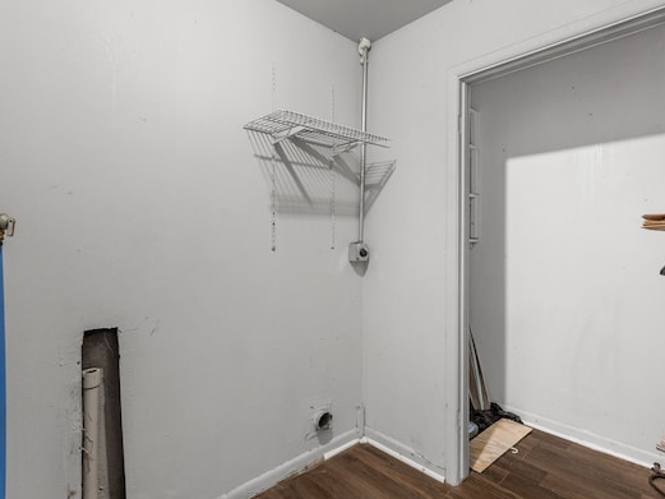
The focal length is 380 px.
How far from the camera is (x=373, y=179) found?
220cm

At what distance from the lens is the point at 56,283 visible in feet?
4.19

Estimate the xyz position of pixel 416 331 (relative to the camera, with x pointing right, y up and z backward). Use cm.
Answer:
(45, -43, -201)

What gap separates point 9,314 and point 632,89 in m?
2.99

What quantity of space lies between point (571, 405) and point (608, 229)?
1084 mm

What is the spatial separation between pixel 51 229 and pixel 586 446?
285 cm

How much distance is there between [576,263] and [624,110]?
2.96ft

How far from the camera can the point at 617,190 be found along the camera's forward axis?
83.5 inches

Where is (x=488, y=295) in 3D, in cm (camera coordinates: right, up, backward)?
(110, -32, -268)

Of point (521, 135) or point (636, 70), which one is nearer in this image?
point (636, 70)

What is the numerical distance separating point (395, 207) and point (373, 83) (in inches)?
29.4

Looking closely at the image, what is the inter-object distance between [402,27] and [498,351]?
2162mm

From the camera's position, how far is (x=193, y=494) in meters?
1.60

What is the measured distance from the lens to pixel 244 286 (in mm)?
1745

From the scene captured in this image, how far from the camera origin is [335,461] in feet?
6.75

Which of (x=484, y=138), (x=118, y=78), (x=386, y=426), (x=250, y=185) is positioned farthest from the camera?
(x=484, y=138)

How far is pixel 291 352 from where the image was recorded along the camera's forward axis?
1929mm

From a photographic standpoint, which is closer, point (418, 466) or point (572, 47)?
point (572, 47)

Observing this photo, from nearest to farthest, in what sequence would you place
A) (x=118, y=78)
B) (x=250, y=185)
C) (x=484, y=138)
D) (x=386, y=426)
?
(x=118, y=78) < (x=250, y=185) < (x=386, y=426) < (x=484, y=138)

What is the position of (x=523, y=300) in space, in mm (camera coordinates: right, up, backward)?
(1274, -337, -2511)

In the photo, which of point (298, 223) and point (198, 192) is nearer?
point (198, 192)

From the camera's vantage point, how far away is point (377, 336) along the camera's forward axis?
2.21 m

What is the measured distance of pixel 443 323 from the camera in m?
1.90
